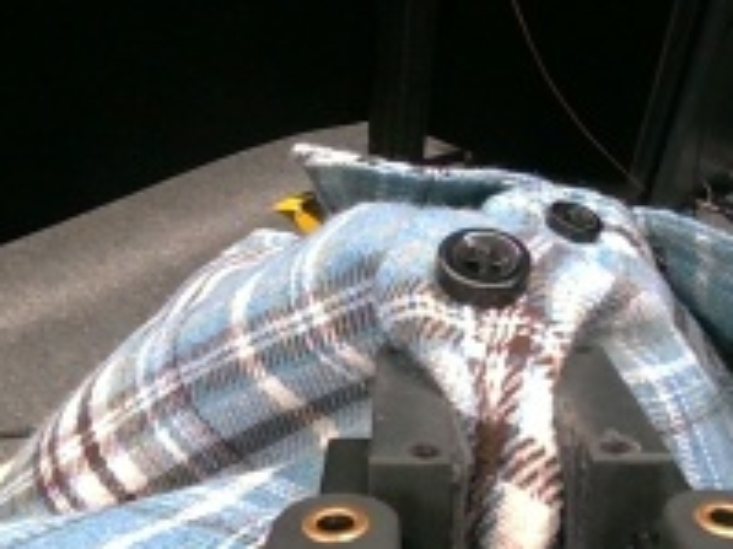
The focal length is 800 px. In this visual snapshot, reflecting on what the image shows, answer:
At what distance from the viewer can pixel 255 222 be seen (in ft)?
5.68

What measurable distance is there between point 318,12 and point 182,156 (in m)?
0.39

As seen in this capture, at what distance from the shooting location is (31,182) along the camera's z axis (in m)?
1.46

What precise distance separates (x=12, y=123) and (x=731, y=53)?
4.213ft

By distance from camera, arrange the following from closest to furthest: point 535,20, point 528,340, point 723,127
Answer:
point 528,340 → point 535,20 → point 723,127

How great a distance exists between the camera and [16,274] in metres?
1.56

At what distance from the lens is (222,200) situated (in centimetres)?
178.3

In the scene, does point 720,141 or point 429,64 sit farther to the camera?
point 720,141

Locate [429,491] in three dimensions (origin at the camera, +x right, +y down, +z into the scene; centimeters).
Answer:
(0.6, 2.2, 7.8)

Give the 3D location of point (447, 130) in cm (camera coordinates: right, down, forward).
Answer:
(18.0, -31.3, 178.1)

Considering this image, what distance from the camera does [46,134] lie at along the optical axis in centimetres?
142.9

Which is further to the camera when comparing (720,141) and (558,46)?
(720,141)

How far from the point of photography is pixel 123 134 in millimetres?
1525

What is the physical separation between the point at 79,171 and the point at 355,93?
617 millimetres

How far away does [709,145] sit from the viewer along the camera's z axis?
1668 mm

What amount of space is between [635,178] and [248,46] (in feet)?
2.60

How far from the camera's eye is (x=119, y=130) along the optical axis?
4.956ft

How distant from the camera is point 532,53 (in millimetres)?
1539

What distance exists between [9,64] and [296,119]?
0.60 meters

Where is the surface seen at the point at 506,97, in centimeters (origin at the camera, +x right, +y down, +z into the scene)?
(28.5, -35.5, 163.4)

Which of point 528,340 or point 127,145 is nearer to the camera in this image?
point 528,340

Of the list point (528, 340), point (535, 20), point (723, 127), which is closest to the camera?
point (528, 340)

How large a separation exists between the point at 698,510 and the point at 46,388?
140.4 centimetres
